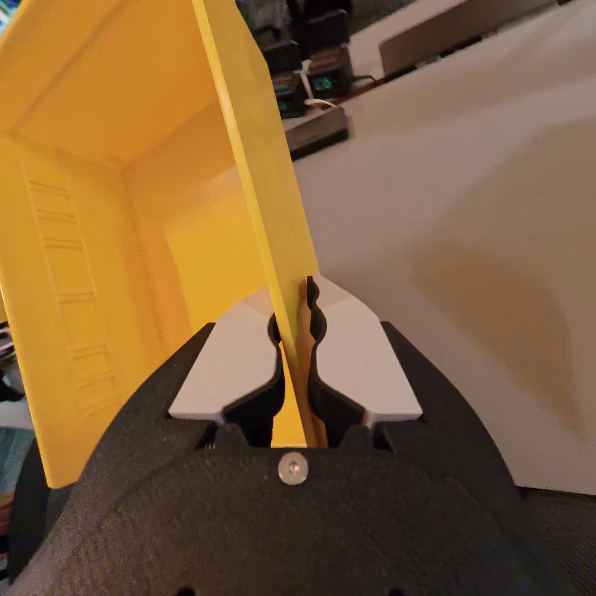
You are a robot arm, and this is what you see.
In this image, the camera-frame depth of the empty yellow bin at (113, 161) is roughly 23.7 cm.
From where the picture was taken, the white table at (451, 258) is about 30.5 cm away.
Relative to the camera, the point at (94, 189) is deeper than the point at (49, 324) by 4.2 cm.
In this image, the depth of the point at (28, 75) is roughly 16.4 cm.
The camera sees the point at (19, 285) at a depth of 17.8 cm.
